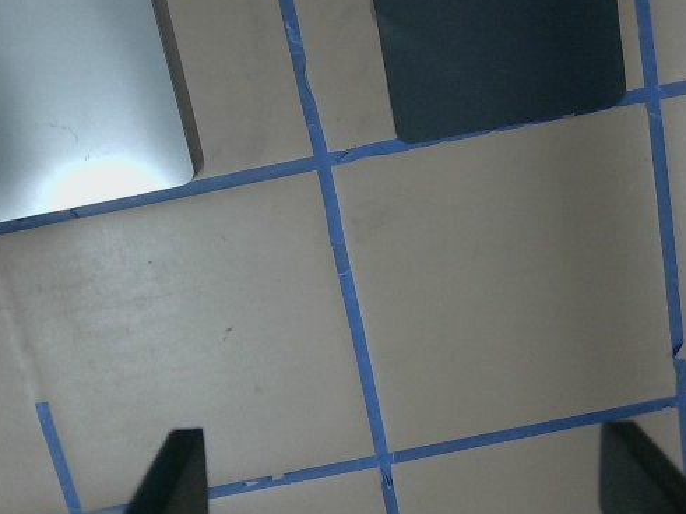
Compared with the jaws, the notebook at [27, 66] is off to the left.
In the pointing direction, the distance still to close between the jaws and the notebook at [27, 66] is 28.7 cm.
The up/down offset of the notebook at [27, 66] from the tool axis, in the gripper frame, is 11.9 cm up.
